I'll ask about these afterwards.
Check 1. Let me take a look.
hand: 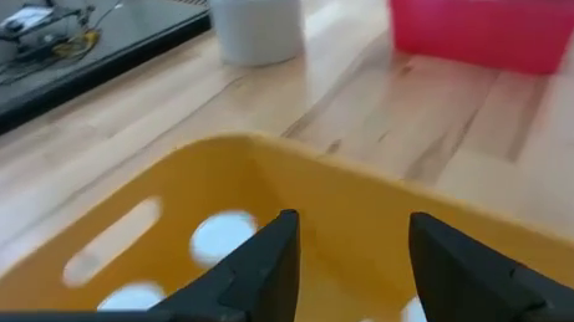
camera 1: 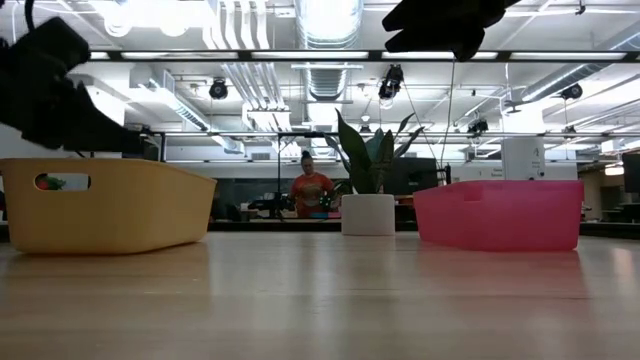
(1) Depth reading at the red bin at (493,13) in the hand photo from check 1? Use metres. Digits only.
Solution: 0.351
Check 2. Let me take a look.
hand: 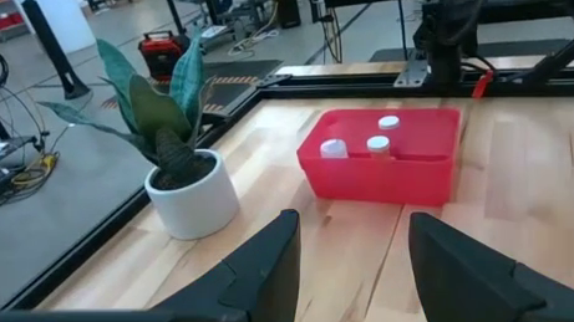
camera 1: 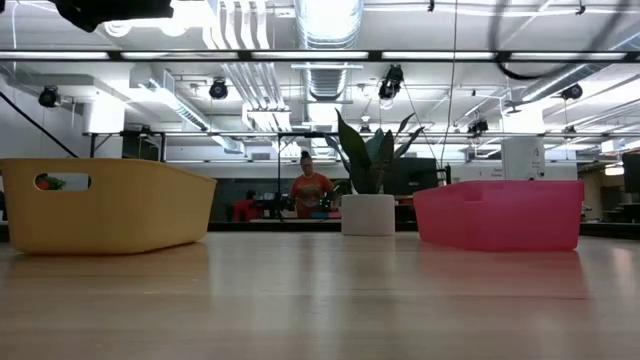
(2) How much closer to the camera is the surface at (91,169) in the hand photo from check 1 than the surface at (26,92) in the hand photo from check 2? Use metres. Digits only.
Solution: 3.688
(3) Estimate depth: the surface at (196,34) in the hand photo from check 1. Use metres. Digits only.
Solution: 0.511
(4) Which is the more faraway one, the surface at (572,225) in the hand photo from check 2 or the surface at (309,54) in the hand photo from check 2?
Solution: surface at (309,54) in the hand photo from check 2
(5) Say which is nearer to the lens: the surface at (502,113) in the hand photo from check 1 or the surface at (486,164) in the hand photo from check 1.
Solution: surface at (486,164) in the hand photo from check 1
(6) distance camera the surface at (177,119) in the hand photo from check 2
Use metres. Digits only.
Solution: 0.442
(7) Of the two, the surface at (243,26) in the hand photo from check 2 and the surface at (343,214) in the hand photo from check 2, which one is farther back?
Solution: surface at (243,26) in the hand photo from check 2
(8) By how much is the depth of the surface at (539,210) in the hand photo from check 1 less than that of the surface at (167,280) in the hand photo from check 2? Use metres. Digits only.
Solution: 0.210
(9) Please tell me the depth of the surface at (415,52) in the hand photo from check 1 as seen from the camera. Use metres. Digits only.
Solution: 0.420
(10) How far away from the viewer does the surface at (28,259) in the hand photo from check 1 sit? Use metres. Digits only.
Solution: 0.152
